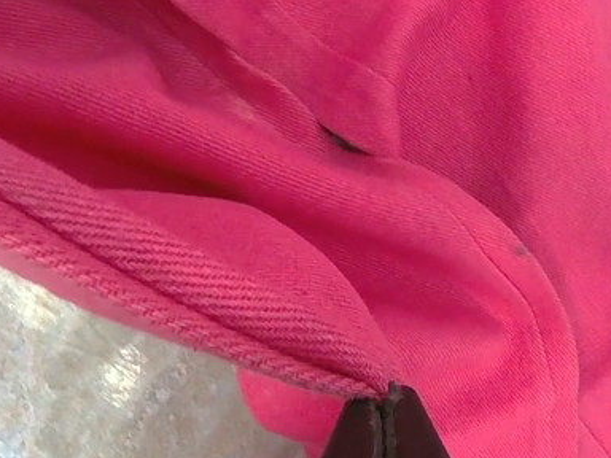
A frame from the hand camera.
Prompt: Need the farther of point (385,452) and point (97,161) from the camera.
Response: point (97,161)

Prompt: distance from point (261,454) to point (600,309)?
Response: 147 millimetres

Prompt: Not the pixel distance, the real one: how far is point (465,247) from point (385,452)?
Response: 138 millimetres

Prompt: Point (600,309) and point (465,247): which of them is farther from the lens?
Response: point (600,309)

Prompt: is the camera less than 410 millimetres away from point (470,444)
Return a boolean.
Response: true

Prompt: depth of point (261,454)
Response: 237 millimetres

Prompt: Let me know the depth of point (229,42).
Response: 207 millimetres

